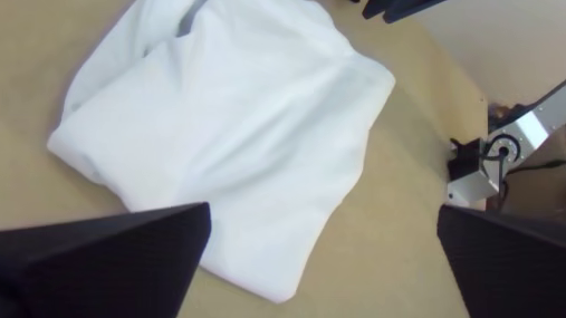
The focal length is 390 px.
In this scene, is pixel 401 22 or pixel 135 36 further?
pixel 401 22

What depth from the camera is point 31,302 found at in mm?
43

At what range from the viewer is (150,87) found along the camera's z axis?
27.8 cm

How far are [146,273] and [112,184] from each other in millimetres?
190

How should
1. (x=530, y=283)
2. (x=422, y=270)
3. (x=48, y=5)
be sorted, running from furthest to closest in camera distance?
(x=422, y=270)
(x=48, y=5)
(x=530, y=283)

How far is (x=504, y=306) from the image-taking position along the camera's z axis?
7.0 centimetres

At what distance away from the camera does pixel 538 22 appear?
1.478m

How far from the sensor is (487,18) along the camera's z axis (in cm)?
158.9

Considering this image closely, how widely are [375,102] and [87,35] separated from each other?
0.290 meters

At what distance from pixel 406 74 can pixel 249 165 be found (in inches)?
13.49

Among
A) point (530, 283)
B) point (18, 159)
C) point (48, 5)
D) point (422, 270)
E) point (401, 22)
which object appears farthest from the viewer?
point (401, 22)

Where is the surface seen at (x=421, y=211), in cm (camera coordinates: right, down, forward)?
(16.9, 6.8, 45.3)

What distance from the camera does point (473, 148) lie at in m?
0.496

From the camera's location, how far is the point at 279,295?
0.953 feet

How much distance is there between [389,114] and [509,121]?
0.529 ft

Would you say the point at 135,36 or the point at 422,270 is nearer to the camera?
the point at 135,36

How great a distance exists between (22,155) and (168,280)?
0.218 metres

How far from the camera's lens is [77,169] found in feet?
0.792

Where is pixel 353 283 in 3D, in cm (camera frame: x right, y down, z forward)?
(6.6, 12.3, 35.7)

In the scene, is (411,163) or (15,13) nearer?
(15,13)

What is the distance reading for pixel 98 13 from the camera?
0.299 metres

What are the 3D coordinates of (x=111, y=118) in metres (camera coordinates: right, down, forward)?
(-0.124, -0.026, 0.257)

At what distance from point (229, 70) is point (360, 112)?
0.137 m
